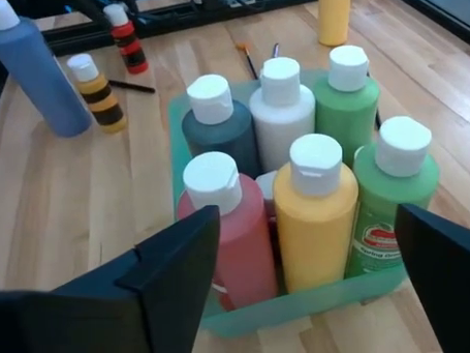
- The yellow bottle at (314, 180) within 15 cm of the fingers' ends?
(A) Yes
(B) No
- A
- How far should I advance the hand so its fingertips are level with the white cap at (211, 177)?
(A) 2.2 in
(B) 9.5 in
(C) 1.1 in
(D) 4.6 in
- A
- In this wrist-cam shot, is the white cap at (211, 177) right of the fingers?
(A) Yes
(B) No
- B
